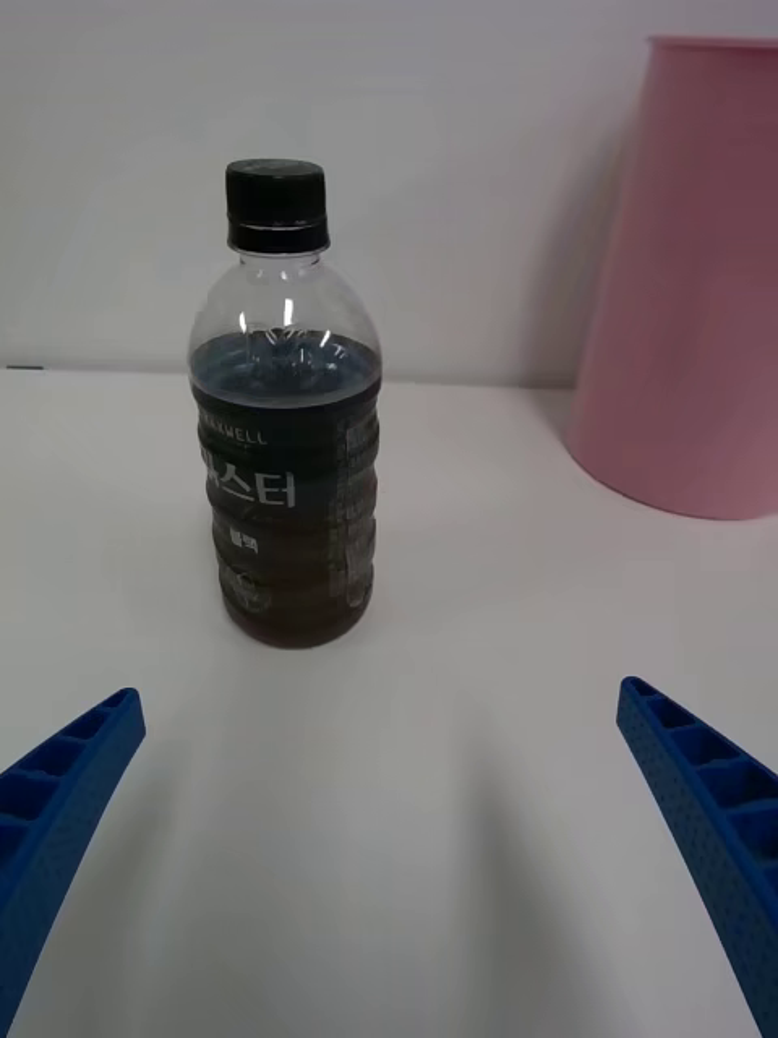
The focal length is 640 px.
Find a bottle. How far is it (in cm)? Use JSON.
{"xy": [287, 414], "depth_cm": 20.5}
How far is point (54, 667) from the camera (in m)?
0.261
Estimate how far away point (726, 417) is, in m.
0.341
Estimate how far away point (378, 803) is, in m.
0.220
